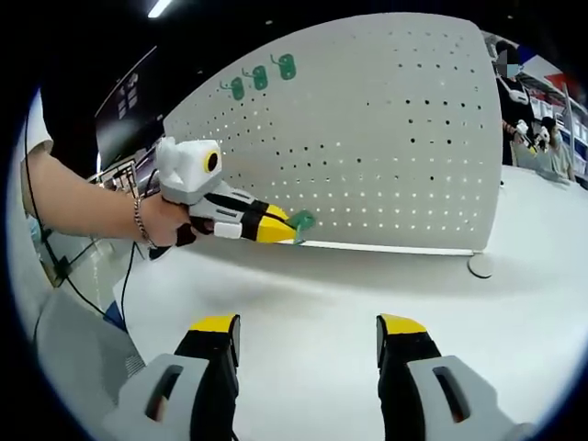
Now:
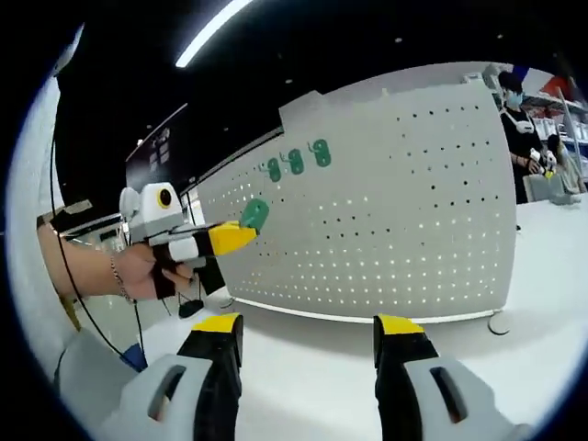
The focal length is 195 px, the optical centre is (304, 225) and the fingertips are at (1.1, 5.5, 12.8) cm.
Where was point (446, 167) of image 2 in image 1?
[427, 103]
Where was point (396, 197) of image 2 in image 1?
[368, 125]
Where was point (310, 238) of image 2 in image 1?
[275, 164]
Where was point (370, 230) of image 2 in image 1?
[339, 159]
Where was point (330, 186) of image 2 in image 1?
[296, 105]
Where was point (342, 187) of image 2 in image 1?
[309, 110]
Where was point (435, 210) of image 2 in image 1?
[412, 145]
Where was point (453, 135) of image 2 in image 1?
[436, 72]
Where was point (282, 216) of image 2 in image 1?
[245, 138]
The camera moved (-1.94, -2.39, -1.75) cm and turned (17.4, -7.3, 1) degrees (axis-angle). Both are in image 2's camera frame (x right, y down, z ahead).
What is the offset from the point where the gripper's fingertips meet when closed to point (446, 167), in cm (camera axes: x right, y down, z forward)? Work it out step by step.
In image 1: (427, 103)
Lens distortion: too large to triangulate
Estimated depth ≈ 20.6 cm
Right of the camera ≈ 19.5 cm
Down from the camera ≈ -7.9 cm
Offset = (right, down, depth) − fingertips = (19.5, -7.9, 20.6) − (1.1, 5.5, 12.8) = (18.4, -13.4, 7.8) cm
Between the fingers? no
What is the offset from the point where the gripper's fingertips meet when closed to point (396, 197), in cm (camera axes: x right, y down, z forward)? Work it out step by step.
In image 1: (368, 125)
Lens distortion: too large to triangulate
Estimated depth ≈ 25.6 cm
Right of the camera ≈ 13.1 cm
Down from the camera ≈ -3.9 cm
Offset = (right, down, depth) − fingertips = (13.1, -3.9, 25.6) − (1.1, 5.5, 12.8) = (12.0, -9.4, 12.8) cm
Between the fingers? no
